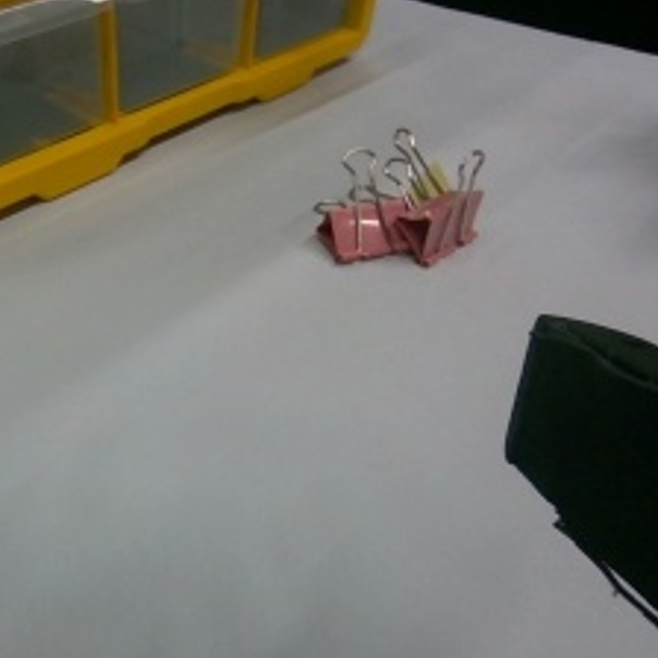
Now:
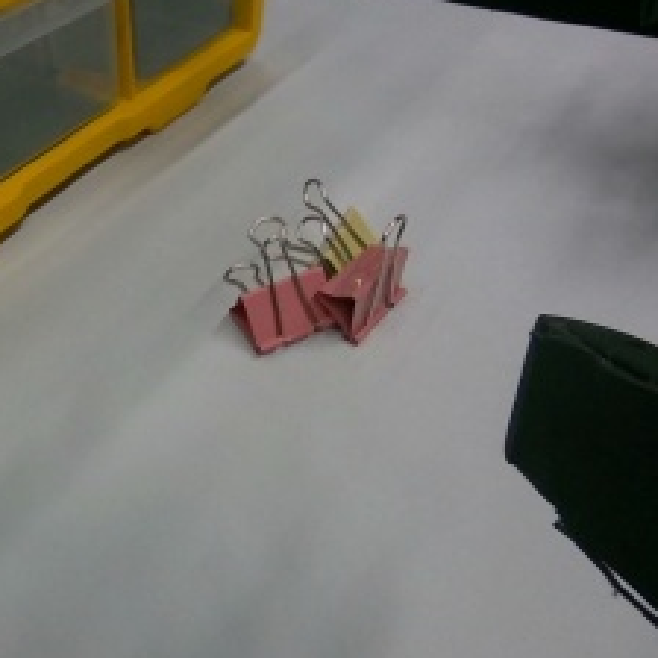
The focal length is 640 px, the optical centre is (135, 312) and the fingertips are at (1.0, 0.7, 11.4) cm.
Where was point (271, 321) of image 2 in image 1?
[352, 237]
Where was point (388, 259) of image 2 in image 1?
[463, 196]
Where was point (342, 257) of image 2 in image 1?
[422, 196]
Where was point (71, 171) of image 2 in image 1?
[190, 118]
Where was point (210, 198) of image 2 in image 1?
[307, 152]
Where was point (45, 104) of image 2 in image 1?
[171, 66]
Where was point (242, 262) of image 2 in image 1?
[331, 199]
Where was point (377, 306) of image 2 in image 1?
[448, 241]
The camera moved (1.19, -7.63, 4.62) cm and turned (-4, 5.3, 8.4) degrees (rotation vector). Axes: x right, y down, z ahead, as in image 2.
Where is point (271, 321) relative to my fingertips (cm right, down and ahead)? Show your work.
In image 1: (352, 237)
Lens distortion: small
Corrected for the turn = (352, 237) rotated by (4, -5.3, -8.4) degrees = (274, 168)
Parallax in y = 168 − 321 = -153 px
Pixels from centre = 168 − 312 = -144 px
Depth = (focal length × move down − pixels from centre × move ahead) ÷ parallax = (640 × (-7.63) − (-144) × 4.62) ÷ (-153) = (-4883.2 − (-665.28)) ÷ (-153) = -4217.92 ÷ (-153) = 27.6 cm
Right of the camera = (x − centre x) × depth ÷ focal length = (271 − 135) × 27.6 ÷ 640 = 5.9 cm
Down from the camera = (y − centre y) × depth ÷ focal length = (321 − 312) × 27.6 ÷ 640 = 0.4 cm
From the fingertips = (right, down, depth) − fingertips = (5.9, 0.4, 27.6) − (1.0, 0.7, 11.4) = (4.9, -0.3, 16.2) cm
Between the fingers? no
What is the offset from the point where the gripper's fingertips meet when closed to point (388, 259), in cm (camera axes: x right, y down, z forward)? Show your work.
In image 1: (463, 196)
Lens distortion: small
Corrected for the turn = (463, 196) rotated by (4, -5.3, -8.4) degrees = (374, 113)
Parallax in y = 113 − 259 = -146 px
Pixels from centre = 113 − 312 = -199 px
Depth = (focal length × move down − pixels from centre × move ahead) ÷ parallax = (640 × (-7.63) − (-199) × 4.62) ÷ (-146) = (-4883.2 − (-919.38)) ÷ (-146) = -3963.82 ÷ (-146) = 27.1 cm
Right of the camera = (x − centre x) × depth ÷ focal length = (388 − 135) × 27.1 ÷ 640 = 10.7 cm
Down from the camera = (y − centre y) × depth ÷ focal length = (259 − 312) × 27.1 ÷ 640 = -2.2 cm
From the fingertips = (right, down, depth) − fingertips = (10.7, -2.2, 27.1) − (1.0, 0.7, 11.4) = (9.7, -2.9, 15.7) cm
Between the fingers? no
